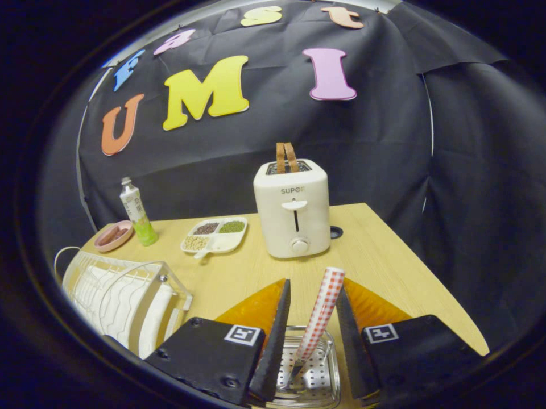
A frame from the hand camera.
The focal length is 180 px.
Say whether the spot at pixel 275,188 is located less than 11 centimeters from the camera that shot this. no
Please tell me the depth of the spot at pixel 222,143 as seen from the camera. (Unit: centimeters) roughly 57.5 centimeters
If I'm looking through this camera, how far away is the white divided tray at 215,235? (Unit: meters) roughly 0.433 meters
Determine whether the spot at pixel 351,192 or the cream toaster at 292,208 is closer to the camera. the cream toaster at 292,208
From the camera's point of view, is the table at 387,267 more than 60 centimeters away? no
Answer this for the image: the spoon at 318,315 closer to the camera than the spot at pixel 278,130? yes
